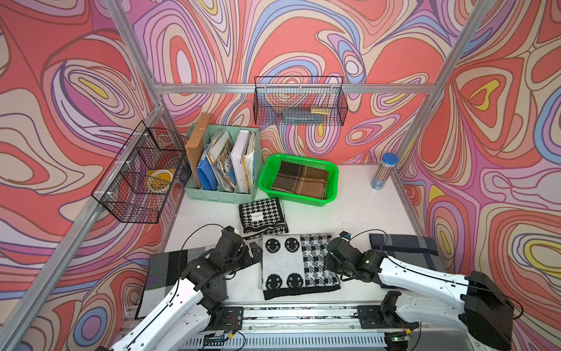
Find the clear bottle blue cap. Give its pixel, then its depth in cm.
(389, 160), 98.1 cm
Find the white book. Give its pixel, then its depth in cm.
(243, 152), 90.6 cm
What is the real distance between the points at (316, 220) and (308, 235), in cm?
11.7
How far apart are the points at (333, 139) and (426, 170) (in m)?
0.459
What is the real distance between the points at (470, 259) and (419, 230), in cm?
24.7
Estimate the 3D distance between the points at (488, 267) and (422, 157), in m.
0.523
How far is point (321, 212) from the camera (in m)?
1.030
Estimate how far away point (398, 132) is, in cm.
111.2
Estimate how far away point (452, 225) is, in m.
0.847
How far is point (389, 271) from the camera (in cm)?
54.8
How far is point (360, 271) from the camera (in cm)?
59.9
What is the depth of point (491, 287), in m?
0.437
